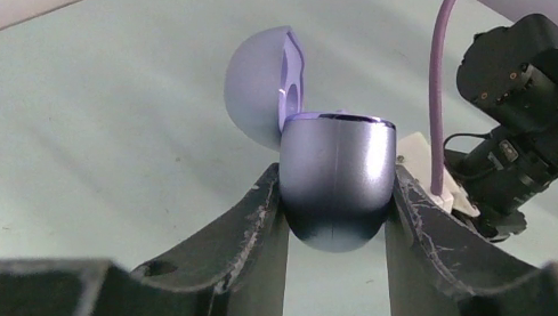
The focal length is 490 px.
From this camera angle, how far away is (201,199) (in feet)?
1.54

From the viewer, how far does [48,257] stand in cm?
41.8

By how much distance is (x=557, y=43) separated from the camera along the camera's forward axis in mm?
273

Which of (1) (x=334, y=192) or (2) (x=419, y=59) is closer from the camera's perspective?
(1) (x=334, y=192)

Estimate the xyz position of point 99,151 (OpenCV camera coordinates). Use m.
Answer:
(-0.164, -0.008, 0.483)

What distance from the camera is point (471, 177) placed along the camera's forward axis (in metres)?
0.36

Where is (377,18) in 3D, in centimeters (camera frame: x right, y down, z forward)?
(14.3, -20.3, 69.2)

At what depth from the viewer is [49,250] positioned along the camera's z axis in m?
0.42

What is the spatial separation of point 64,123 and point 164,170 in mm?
107

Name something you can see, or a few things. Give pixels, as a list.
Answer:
- purple cable [436, 56]

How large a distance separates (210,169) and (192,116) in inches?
2.66

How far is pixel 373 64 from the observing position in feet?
2.06

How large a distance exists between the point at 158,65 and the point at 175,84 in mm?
35

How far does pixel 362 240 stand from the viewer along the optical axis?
89 millimetres

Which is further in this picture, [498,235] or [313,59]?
[313,59]

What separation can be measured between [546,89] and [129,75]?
0.42 meters

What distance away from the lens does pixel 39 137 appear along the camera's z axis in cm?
48.2

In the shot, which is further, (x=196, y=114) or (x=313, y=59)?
(x=313, y=59)
